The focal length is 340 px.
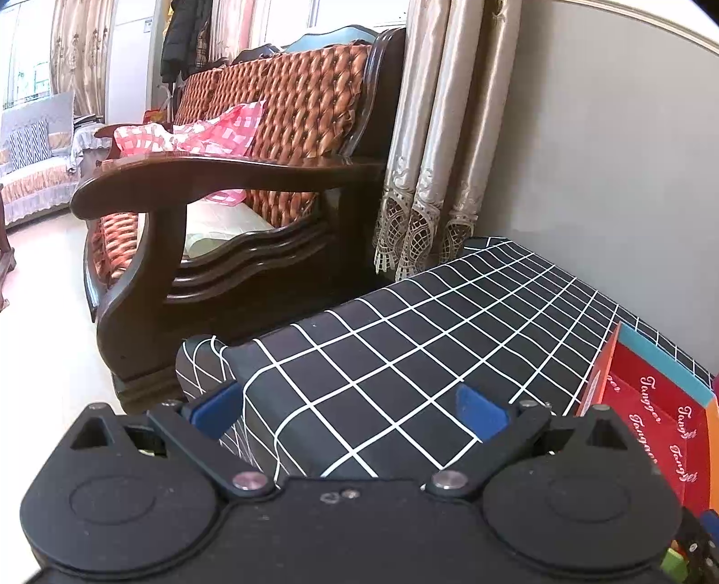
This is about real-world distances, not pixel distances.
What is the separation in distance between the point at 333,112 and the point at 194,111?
3.722 feet

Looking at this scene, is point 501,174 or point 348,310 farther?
point 501,174

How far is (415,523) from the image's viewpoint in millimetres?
48

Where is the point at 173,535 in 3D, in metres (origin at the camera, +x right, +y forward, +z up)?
(-0.030, 0.038, -0.040)

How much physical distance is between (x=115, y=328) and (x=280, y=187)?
1.219 feet

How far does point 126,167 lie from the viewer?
347 millimetres

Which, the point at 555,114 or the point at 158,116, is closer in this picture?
the point at 555,114

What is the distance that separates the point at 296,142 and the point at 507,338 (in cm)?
66.6

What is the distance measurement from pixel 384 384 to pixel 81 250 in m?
1.939

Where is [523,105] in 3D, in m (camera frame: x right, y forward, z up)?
(0.317, 0.524, 0.364)

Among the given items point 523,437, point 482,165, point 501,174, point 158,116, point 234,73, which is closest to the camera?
point 523,437

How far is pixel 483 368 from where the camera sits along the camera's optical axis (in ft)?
0.935

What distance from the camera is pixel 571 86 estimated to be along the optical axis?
440 mm

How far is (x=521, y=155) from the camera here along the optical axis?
0.561m

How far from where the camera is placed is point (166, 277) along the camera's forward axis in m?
0.486

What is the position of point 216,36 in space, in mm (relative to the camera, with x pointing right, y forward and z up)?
(-760, 1306, 1392)

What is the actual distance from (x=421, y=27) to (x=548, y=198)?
1.311 feet

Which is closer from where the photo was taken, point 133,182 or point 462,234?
point 133,182

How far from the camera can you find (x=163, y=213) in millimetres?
431

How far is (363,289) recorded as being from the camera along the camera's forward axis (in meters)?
0.794

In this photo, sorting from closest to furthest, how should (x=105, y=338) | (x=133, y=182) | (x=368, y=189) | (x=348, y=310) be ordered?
(x=348, y=310) < (x=133, y=182) < (x=105, y=338) < (x=368, y=189)

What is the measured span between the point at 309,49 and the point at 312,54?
9.4cm

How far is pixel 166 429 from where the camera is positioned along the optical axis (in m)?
0.071
